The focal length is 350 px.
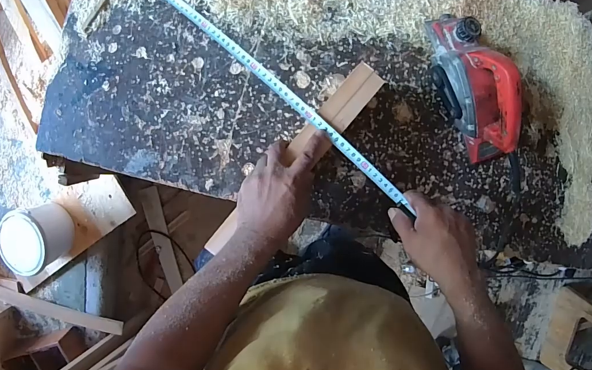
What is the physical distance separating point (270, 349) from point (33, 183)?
1085 mm

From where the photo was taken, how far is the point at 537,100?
60.0 centimetres

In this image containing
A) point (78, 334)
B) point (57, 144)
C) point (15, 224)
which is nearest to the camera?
point (57, 144)

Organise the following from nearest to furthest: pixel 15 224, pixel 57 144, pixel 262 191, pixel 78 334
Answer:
1. pixel 262 191
2. pixel 57 144
3. pixel 15 224
4. pixel 78 334

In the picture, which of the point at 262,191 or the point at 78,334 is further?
the point at 78,334

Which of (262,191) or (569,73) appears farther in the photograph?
(569,73)

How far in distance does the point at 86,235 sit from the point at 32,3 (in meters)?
0.714

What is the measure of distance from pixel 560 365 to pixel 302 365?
6.434ft

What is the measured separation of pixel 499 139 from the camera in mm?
504

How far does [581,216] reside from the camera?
23.59 inches

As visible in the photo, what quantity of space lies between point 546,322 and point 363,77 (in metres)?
1.959

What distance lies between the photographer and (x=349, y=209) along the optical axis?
1.938ft

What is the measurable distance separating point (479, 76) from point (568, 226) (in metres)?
0.419

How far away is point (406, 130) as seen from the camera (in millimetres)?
588

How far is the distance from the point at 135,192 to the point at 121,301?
0.445m

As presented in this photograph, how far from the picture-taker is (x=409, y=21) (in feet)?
1.874

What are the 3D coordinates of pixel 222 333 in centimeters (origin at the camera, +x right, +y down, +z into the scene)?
(-8.4, 17.0, 37.5)

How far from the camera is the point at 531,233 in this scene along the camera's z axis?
61.4 cm

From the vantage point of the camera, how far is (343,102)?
18.24 inches

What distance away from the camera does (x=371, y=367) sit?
266 millimetres

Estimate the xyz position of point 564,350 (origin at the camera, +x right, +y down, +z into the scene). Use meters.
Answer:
(1.466, 0.906, 1.348)

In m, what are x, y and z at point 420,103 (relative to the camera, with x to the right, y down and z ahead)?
(0.220, -0.143, 0.585)

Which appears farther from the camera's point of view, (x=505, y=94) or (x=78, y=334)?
(x=78, y=334)
